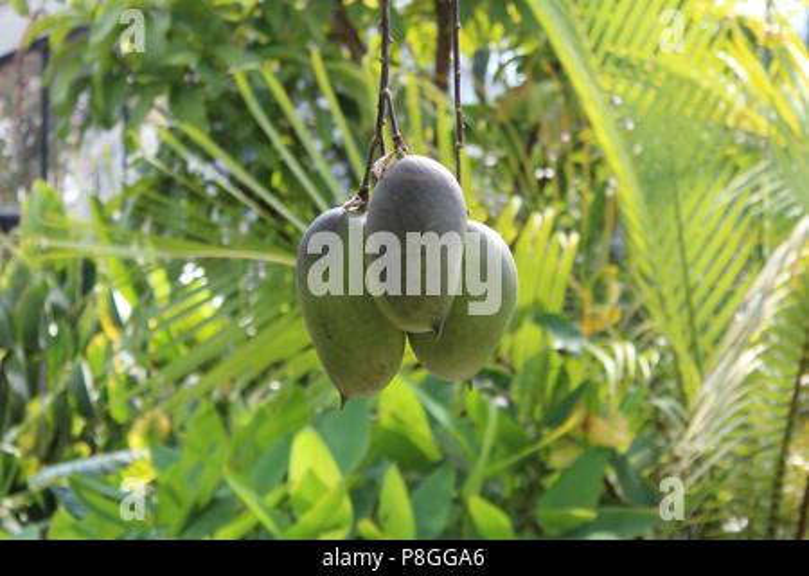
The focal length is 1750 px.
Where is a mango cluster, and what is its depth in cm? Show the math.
Position in the image: (400, 312)
Endpoints: (362, 395), (450, 173)
Size in the image = √((450 - 362)² + (395 - 173)²) = 239 px
Physical size ≈ 13.6 cm
Depth = focal length · physical size / size in the image = 1750 · 13.6 / 239 = 99.6 cm
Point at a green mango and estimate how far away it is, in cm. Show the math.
Position in the image: (346, 312)
Endpoints: (320, 215), (369, 393)
Size in the image = √((369 - 320)² + (393 - 215)²) = 185 px
Physical size ≈ 10.6 cm
Depth = focal length · physical size / size in the image = 1750 · 10.6 / 185 = 100.3 cm
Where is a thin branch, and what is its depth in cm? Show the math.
Position in the image: (394, 125)
Endpoints: (387, 90), (401, 152)
Size in the image = √((401 - 387)² + (152 - 90)²) = 64 px
Physical size ≈ 3.7 cm
Depth = focal length · physical size / size in the image = 1750 · 3.7 / 64 = 101.2 cm
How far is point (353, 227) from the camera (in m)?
1.003
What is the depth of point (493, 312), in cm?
102.0
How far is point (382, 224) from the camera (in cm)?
96.6
